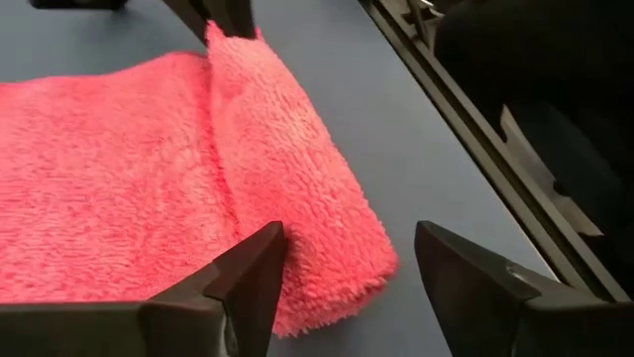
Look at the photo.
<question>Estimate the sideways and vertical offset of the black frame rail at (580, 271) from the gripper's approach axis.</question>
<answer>Move 9.7 cm right and 2.4 cm down.</answer>
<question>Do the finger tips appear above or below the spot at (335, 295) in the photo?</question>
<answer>In the photo, the finger tips are above the spot at (335, 295).</answer>
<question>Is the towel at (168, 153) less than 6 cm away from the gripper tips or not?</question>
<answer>No.</answer>
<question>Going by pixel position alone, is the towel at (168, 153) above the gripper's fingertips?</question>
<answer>Yes.</answer>
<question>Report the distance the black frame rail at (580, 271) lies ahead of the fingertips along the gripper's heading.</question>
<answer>Close to 1.4 cm.</answer>
